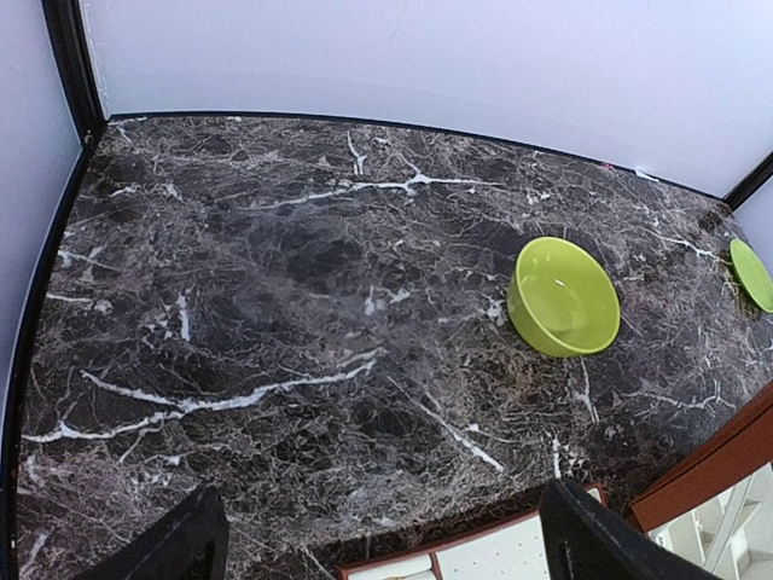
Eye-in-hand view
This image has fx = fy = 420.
the lime bowl near 562,296 left-right relation to gripper: right
tool tip to the lime bowl near 562,296 along axis (inches): 11.0
